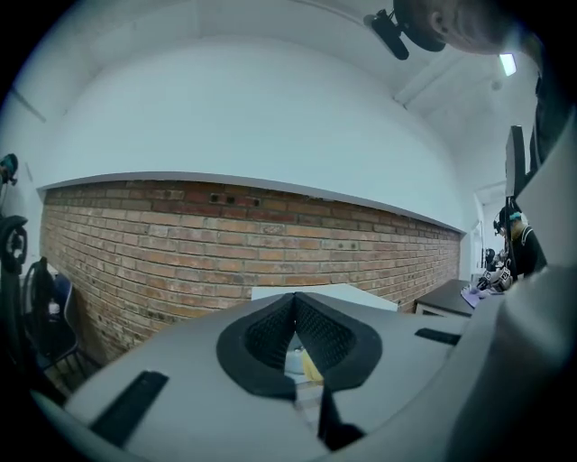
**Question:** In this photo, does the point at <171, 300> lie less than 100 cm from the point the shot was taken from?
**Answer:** Yes.

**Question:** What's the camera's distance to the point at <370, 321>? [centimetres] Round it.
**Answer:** Roughly 6 cm.

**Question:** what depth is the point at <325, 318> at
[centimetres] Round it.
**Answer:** The depth is 7 cm.

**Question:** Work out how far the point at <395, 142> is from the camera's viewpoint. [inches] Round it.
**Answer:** The point at <395, 142> sits about 30 in away.

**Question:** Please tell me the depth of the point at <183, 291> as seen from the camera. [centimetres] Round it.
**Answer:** Its depth is about 51 cm.

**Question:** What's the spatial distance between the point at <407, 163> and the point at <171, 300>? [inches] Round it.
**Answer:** Estimated: 67 in.

